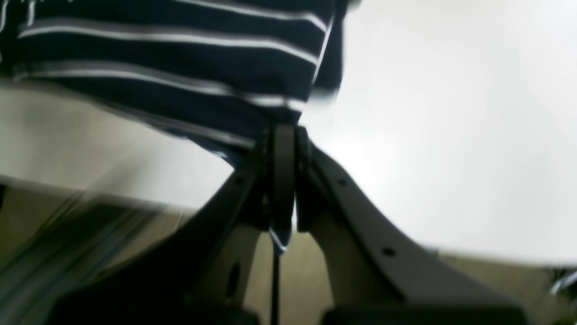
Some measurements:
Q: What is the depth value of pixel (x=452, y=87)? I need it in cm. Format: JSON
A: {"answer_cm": 24.6}
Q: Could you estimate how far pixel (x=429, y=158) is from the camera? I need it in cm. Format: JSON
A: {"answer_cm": 26.2}
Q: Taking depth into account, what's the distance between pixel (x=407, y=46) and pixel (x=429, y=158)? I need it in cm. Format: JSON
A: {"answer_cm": 11.5}
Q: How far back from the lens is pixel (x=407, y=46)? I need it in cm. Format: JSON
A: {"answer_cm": 23.6}
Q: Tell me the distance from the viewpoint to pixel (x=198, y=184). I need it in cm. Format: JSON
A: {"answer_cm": 25.7}
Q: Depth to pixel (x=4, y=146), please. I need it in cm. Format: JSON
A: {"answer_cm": 24.2}
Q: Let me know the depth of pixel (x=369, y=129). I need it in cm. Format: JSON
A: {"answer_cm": 25.3}
